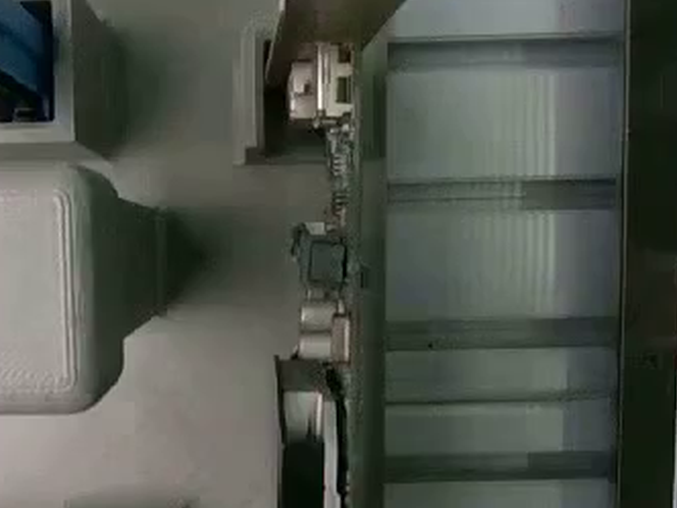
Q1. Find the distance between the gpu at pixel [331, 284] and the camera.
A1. 16.0 centimetres

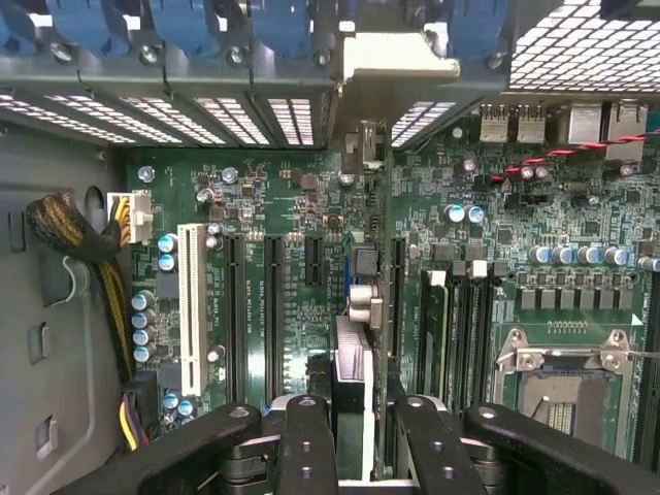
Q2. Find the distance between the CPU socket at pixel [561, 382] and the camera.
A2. 21.6 centimetres

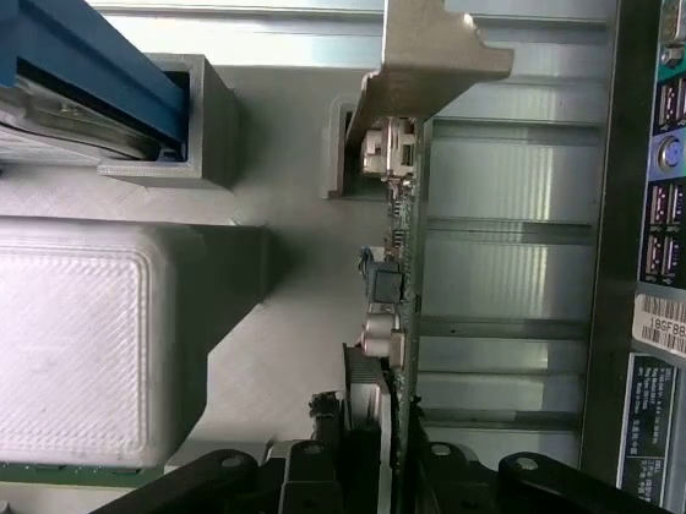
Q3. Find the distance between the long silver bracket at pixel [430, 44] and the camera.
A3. 7.0 centimetres

